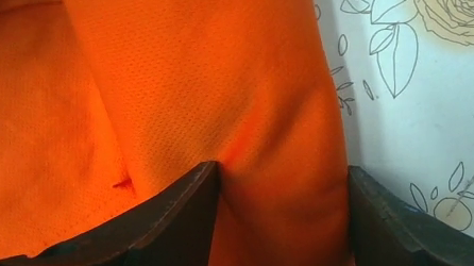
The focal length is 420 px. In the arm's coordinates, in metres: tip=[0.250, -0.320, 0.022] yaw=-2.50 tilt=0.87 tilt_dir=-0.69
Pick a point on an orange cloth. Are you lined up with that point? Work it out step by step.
Orange cloth: at (155, 50)
Going straight down, the gripper lands at: (281, 173)
Gap right in the picture ≈ -0.037 m
Gap up in the picture ≈ 0.042 m
Picture right, in the arm's axes = (cos(yaw), sin(yaw)) = (cos(-2.50), sin(-2.50)) = (-0.801, -0.598)
Picture up, in the arm's axes = (-sin(yaw), cos(yaw)) = (0.598, -0.801)
Move = gap right · picture right + gap up · picture up = -0.037 · (-0.801, -0.598) + 0.042 · (0.598, -0.801) = (0.055, -0.012) m
Goal = tip + move = (0.250, -0.320) + (0.055, -0.012) = (0.305, -0.332) m
Length of the move = √(0.055² + (-0.012)²) = 0.056 m
Lined up (within 0.02 m)? 0.056 ≥ 0.02, so no
